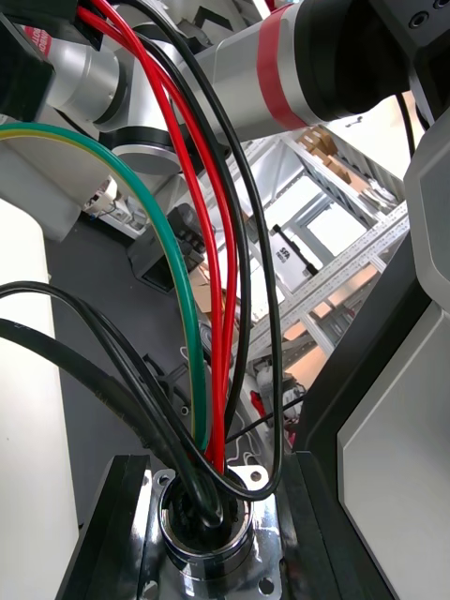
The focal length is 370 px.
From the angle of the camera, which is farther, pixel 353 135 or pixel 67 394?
pixel 353 135

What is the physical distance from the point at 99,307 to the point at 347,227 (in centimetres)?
213.5

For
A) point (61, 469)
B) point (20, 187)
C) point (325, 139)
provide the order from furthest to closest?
point (325, 139) > point (20, 187) > point (61, 469)

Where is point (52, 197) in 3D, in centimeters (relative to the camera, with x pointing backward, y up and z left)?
(-161.8, 44.9, 74.7)

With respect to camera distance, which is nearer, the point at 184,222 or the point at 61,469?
the point at 61,469

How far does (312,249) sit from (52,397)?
112.60 inches

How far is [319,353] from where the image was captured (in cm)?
226.0

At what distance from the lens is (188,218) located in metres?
2.798

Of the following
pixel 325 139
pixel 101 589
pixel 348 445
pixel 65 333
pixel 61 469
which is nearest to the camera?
pixel 101 589

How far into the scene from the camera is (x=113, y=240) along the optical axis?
9.567 ft

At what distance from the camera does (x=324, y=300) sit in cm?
231.0

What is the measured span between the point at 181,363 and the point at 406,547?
91.55 inches

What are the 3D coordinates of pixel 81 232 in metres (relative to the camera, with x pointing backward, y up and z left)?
(-2.566, 0.466, 0.984)

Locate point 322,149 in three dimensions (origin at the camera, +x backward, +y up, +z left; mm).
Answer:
(-3419, 1395, -935)

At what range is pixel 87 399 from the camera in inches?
63.08

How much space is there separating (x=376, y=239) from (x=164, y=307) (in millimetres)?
1556

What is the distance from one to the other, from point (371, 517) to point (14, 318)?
1.933 ft

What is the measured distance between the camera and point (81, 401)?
5.140 ft

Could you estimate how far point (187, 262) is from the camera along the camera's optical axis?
2.959m

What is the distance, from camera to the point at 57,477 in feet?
1.503

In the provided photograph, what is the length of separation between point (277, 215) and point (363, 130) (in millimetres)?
1003

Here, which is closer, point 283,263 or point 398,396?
point 398,396

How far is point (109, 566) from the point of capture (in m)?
0.074
